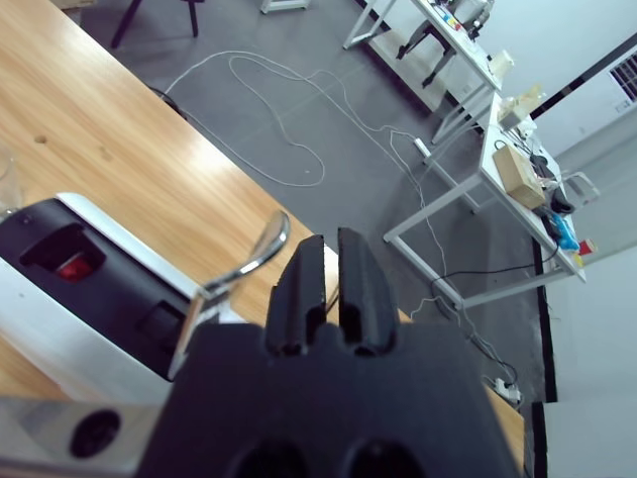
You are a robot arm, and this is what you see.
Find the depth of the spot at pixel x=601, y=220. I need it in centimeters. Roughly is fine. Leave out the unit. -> 281
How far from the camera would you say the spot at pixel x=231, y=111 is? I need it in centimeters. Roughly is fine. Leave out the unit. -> 175
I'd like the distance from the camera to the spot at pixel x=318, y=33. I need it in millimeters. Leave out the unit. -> 2826
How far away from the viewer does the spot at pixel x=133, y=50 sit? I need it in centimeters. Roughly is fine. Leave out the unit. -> 158
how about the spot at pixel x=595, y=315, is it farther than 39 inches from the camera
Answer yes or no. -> yes
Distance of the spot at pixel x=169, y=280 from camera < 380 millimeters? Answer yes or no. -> yes
